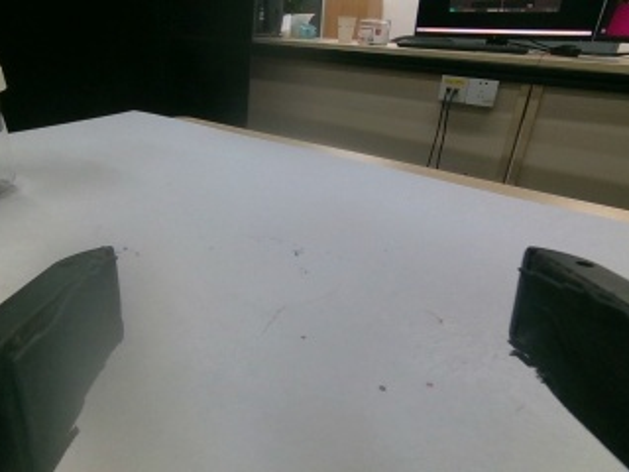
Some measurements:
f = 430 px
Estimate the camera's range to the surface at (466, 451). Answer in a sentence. It's roughly 6.6in from the lens.
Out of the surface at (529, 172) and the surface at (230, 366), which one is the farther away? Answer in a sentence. The surface at (529, 172) is deeper.
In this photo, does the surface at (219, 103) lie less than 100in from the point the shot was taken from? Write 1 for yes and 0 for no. 1
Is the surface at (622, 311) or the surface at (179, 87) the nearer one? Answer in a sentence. Pretty sure it's the surface at (622, 311).
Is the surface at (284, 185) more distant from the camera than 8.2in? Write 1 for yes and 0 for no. 1
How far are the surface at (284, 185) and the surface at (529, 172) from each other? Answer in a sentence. It comes to 50.2in.
